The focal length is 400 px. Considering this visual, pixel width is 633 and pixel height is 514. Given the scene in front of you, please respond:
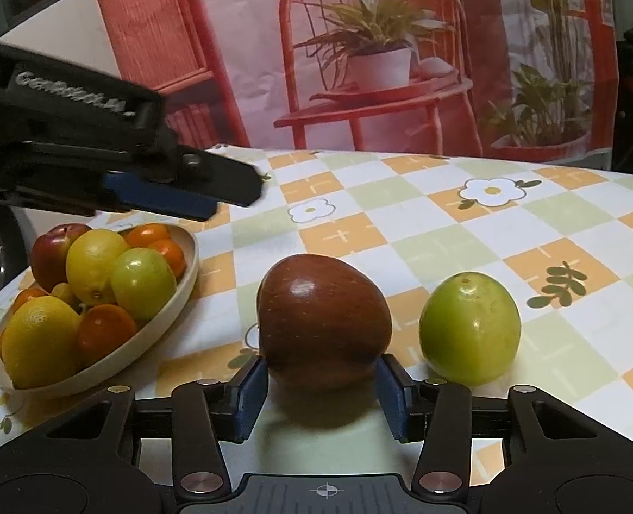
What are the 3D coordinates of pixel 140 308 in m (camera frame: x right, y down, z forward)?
(-0.109, 0.032, 0.234)

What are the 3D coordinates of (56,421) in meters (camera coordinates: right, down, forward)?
(-0.054, 0.034, 0.066)

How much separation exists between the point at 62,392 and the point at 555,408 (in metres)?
0.233

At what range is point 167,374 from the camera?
21.6cm

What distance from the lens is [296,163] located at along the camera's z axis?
46.4 centimetres

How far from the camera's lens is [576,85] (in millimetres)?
836

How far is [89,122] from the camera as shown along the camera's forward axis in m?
0.096

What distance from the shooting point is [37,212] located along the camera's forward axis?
1069 mm

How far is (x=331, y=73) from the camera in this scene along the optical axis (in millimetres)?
778

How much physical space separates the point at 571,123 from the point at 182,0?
0.988m

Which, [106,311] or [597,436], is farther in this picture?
[106,311]

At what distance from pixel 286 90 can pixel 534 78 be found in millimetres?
608

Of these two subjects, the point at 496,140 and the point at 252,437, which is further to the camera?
the point at 496,140

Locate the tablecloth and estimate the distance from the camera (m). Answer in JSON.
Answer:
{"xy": [613, 280], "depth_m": 0.190}

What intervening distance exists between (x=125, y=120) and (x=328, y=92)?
76.1cm

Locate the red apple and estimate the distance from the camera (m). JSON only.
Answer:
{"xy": [323, 321], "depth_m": 0.133}

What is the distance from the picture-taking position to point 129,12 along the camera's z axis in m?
0.634

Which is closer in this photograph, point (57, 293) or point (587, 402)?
point (587, 402)

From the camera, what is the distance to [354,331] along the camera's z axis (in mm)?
136
